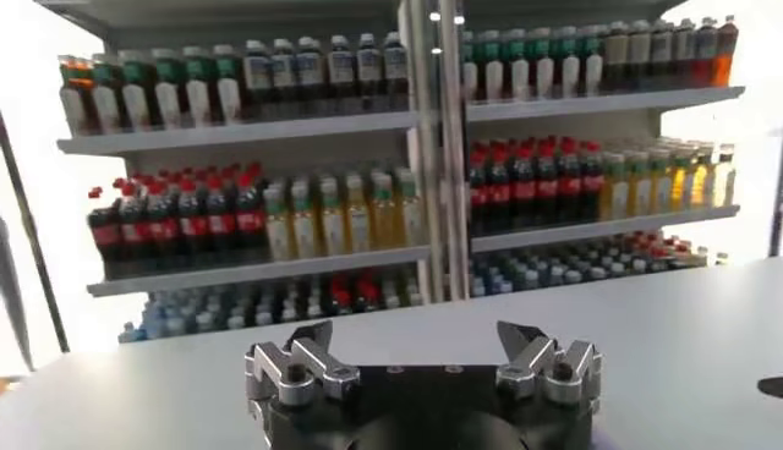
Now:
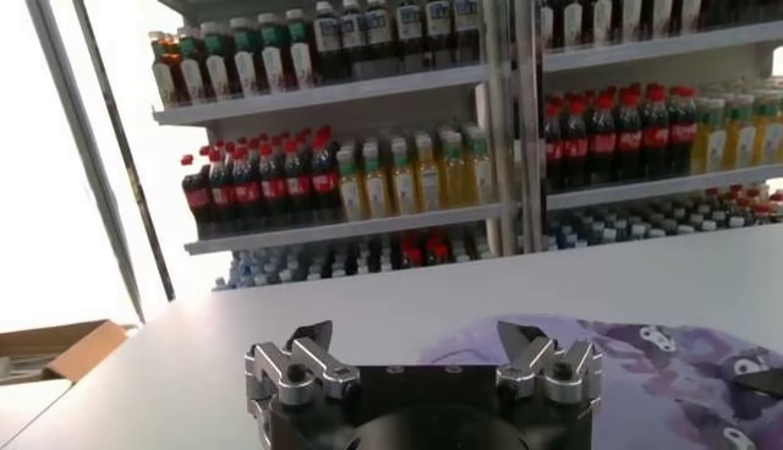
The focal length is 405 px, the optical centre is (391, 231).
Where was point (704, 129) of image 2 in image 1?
[609, 180]
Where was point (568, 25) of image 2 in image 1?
[490, 80]
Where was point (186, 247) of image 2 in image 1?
[90, 289]
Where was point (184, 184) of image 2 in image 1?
[89, 218]
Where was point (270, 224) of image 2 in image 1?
[189, 264]
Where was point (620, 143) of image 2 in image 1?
[539, 190]
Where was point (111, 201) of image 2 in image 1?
[3, 234]
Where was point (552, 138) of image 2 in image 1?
[477, 183]
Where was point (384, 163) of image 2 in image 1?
[314, 202]
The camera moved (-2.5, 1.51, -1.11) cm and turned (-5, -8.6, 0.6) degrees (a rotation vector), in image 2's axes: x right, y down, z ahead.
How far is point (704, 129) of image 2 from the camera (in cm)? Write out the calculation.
Same point in image 1: (609, 180)
Lens distortion: small
Without the rotation = (609, 180) rotated by (5, 8.6, -0.6) degrees = (699, 133)
Shift in x = 699 - 704 = -5 px, too small to triangulate
Estimated depth ~ 106.3 cm
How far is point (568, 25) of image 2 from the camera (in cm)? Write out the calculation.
Same point in image 1: (490, 80)
Lens distortion: small
Without the rotation = (490, 80) rotated by (5, 8.6, -0.6) degrees = (561, 28)
Shift in x = 561 - 568 = -7 px, too small to triangulate
Estimated depth ~ 101.9 cm
